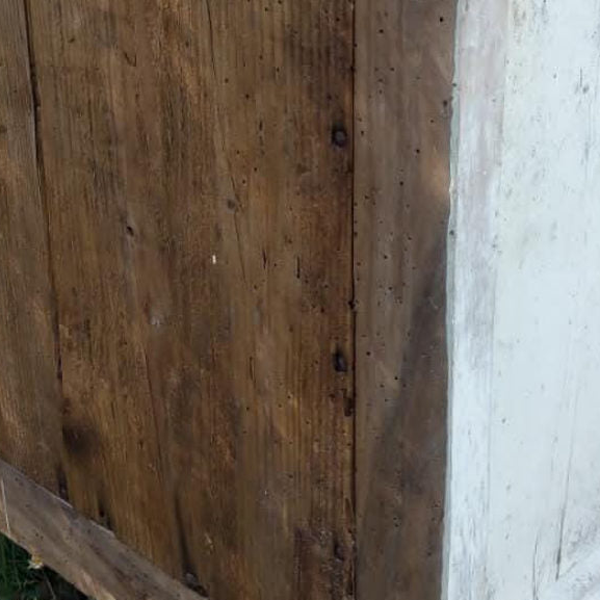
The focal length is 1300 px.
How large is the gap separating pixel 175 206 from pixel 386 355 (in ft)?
1.17

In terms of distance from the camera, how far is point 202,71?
1.48 meters

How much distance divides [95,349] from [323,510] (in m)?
0.45

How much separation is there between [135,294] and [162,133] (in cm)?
26

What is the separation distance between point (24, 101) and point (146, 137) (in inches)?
10.7

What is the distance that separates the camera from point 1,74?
5.91ft

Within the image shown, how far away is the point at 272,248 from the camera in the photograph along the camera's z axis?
151 cm

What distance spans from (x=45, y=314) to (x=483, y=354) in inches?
30.3

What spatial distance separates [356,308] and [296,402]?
0.62ft

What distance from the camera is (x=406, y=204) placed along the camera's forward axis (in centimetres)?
133

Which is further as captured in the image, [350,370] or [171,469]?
[171,469]

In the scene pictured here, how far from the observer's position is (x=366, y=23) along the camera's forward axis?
127 cm

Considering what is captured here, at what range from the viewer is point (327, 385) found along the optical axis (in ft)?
4.98

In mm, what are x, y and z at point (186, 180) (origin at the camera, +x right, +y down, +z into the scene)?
(-138, -145, 1577)

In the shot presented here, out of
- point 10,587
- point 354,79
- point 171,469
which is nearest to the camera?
point 354,79

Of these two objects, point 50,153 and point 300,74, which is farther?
point 50,153

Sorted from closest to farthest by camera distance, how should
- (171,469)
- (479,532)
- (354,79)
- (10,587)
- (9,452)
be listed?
(354,79)
(479,532)
(171,469)
(9,452)
(10,587)

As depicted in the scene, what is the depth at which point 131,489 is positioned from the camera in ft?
6.36

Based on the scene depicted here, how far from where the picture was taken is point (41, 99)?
1.75m

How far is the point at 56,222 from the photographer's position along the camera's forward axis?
72.0 inches

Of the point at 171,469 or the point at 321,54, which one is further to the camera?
the point at 171,469

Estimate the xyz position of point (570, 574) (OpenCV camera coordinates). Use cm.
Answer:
(37, 38, 185)

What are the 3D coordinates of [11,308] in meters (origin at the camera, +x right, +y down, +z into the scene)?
(-0.45, 0.01, 2.01)
